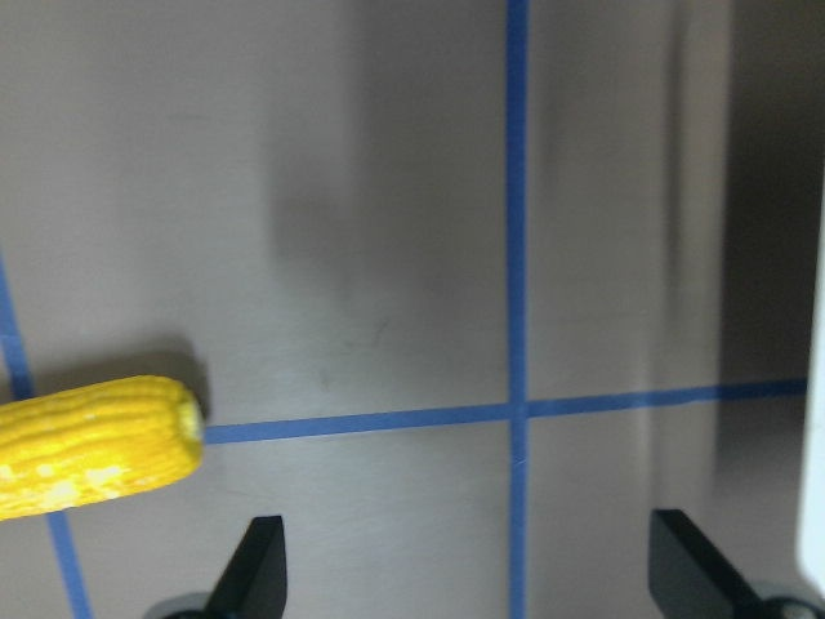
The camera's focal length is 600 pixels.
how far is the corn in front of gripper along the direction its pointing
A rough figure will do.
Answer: 97 millimetres
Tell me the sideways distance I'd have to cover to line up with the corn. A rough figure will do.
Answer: left: 145 millimetres
